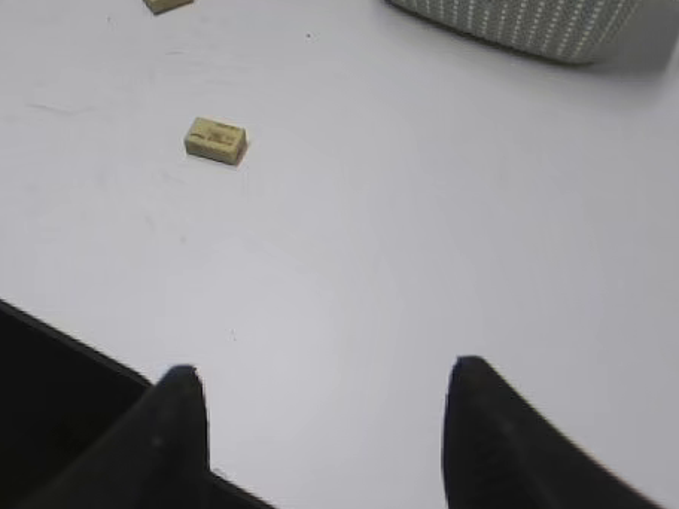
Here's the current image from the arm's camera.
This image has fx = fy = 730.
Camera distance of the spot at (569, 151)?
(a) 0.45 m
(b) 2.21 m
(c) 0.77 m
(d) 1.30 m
a
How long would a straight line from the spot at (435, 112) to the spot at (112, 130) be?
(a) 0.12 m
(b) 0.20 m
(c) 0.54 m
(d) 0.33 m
b
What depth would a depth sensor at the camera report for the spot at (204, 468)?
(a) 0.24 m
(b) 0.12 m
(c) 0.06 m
b
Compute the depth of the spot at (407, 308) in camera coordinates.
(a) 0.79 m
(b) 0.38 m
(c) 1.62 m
b
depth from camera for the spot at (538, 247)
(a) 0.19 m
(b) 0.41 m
b
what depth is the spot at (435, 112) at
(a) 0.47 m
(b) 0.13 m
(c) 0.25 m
a
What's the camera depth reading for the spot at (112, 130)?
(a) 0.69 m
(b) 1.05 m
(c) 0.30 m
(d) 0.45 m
d
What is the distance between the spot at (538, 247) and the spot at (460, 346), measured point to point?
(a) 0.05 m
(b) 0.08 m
b
